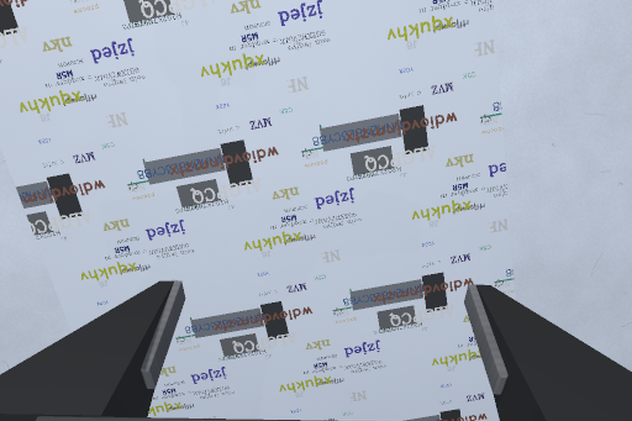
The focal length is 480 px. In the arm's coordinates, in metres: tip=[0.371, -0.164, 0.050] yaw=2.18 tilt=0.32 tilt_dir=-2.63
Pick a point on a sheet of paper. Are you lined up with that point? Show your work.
Sheet of paper: pixel (266, 189)
Where the gripper would land: (318, 198)
Offset right in the image ~ -0.023 m
Offset up in the image ~ 0.004 m
Image right, in the arm's axes = (cos(yaw), sin(yaw)) = (cos(2.18), sin(2.18)) = (-0.572, 0.820)
Image up, in the arm's axes = (-sin(yaw), cos(yaw)) = (-0.820, -0.572)
Move = offset right * image right + offset up * image up = -0.023 * (-0.572, 0.820) + 0.004 * (-0.820, -0.572) = (0.010, -0.021) m
New position = tip + move = (0.371, -0.164) + (0.010, -0.021) = (0.381, -0.185) m
Length of the move = sqrt(0.010**2 + (-0.021)**2) = 0.023 m
Lined up (within 0.02 m)? 0.023 >= 0.02, so no
